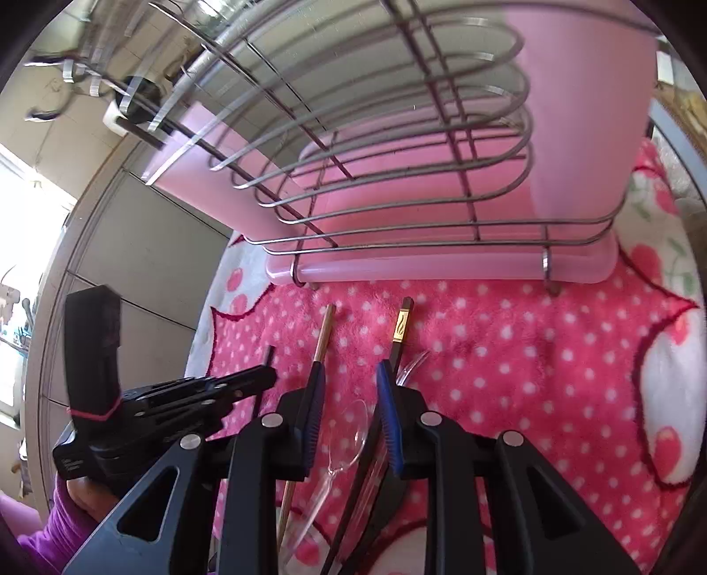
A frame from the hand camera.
Prompt: In three-dimensional space, how far apart are the pink drain tray at (442, 270) and the wooden chopstick at (326, 327)? [millimetres] Spell it out.
Response: Ninety-nine millimetres.

Prompt: How far away from the viewer does the pink drain tray at (442, 270) sit? [millimetres] Spell it out.
Response: One hundred forty-nine millimetres.

Prompt: Of the wooden chopstick at (326, 327) and the black chopstick at (400, 336), which sits deeper in the scene?
Response: The wooden chopstick.

Prompt: Find the distance between the spoon at (354, 434) and the camera. [millimetres] Spell it out.
Response: One hundred sixty-seven millimetres.

Prompt: Say the depth of the spot at (339, 181). [millimetres] Spell it out.
Response: Two hundred five millimetres.

